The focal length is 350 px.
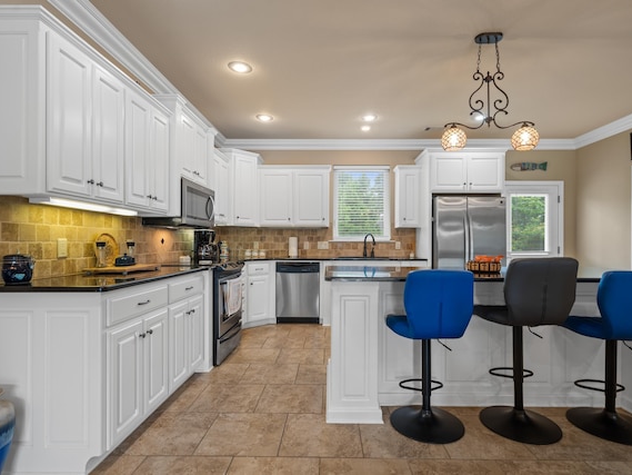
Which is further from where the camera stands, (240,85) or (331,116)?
(331,116)

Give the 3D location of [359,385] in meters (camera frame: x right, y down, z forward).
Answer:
(0.29, 0.98, 2.34)

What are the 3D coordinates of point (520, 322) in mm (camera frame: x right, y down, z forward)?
(1191, 491, 2017)

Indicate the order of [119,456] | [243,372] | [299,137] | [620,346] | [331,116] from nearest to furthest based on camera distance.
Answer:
[119,456], [620,346], [243,372], [331,116], [299,137]

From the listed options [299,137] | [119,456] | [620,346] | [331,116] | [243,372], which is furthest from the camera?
[299,137]

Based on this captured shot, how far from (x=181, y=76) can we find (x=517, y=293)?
335cm

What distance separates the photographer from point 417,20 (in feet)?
8.12

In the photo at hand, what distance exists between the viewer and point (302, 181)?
211 inches

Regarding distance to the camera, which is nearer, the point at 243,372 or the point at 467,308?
the point at 467,308

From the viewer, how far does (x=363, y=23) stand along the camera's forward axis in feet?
8.28

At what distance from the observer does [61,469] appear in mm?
1811

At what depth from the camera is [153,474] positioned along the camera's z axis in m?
1.84

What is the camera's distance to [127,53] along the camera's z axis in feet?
9.52

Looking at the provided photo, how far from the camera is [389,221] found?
5.59 meters

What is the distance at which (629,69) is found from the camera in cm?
312

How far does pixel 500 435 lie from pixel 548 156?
4795 mm

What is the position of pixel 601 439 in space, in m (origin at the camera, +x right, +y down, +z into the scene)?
(1.73, 1.22, 2.08)

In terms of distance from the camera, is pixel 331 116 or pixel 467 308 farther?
pixel 331 116

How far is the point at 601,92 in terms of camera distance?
3615mm

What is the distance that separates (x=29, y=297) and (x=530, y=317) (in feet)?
8.79

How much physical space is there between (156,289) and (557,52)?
3602mm

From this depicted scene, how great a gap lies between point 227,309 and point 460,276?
2363 millimetres

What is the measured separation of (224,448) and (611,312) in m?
2.39
